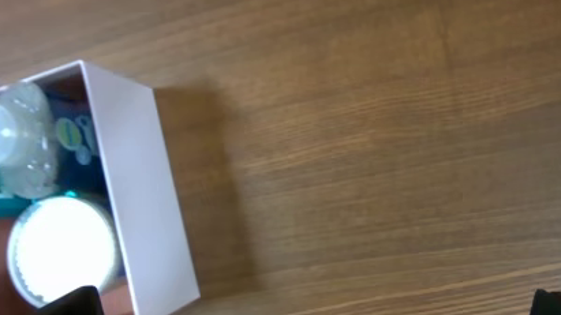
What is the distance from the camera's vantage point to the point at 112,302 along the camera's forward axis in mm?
400

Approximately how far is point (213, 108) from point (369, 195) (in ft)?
0.51

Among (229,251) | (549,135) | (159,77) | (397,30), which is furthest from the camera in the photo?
(159,77)

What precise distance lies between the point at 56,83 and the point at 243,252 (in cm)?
19.4

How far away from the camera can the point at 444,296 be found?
338 mm

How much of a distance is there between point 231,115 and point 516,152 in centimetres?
23.8

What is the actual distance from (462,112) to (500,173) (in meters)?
0.06

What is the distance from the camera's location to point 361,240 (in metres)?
0.36

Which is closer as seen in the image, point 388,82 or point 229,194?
point 388,82

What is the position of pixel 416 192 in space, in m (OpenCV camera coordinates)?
(0.110, 0.029, 0.348)

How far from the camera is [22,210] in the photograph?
0.35 metres

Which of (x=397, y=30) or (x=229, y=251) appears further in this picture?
(x=229, y=251)

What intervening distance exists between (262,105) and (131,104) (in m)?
0.11

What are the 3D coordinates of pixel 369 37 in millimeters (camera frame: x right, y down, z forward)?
(75, -101, 366)

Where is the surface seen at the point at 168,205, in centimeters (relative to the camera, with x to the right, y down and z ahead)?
(-9.1, 3.9, 37.9)

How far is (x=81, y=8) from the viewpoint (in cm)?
43.8

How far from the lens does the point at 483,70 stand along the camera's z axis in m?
0.34

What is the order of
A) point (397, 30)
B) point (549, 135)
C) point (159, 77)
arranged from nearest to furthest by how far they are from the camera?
point (549, 135) → point (397, 30) → point (159, 77)

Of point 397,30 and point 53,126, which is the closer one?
point 53,126

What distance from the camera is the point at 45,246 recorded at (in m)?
0.33

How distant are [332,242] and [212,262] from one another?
10.5 centimetres

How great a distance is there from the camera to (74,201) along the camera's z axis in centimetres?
32.9

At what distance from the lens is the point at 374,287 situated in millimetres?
352
